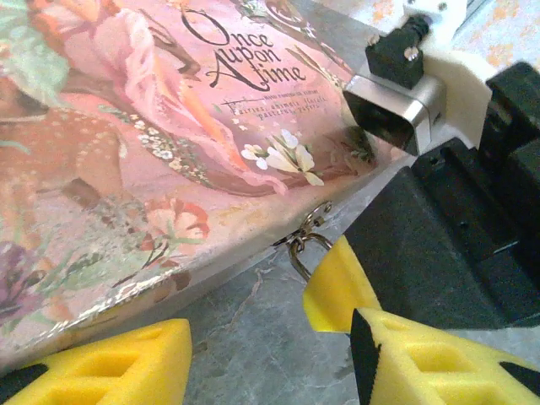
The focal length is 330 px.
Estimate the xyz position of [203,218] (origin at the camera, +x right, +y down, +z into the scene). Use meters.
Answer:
(-0.020, 0.005, 0.106)

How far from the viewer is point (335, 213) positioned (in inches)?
10.82

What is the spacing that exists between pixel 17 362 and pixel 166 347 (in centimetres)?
2.9

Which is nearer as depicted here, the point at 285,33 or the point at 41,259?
the point at 41,259

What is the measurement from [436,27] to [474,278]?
0.103 metres

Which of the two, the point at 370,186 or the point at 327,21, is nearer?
the point at 370,186

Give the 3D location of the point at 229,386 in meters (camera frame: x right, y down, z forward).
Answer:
(-0.018, 0.089, 0.160)

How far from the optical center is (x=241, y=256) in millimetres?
120

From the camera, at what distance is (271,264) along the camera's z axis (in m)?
0.214

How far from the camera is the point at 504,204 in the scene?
0.336 ft

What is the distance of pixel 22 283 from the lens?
0.072m

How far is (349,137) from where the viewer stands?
0.179 m

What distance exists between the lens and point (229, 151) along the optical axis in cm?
12.8

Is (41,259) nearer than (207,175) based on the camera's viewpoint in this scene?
Yes

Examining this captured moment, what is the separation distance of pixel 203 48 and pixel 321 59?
0.094 m

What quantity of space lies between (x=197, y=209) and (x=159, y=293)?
0.093 ft

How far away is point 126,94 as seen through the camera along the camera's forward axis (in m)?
0.117

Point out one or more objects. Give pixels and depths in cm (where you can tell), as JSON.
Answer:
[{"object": "padlock", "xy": [299, 253]}, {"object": "pink tin", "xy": [153, 127], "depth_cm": 11.4}]
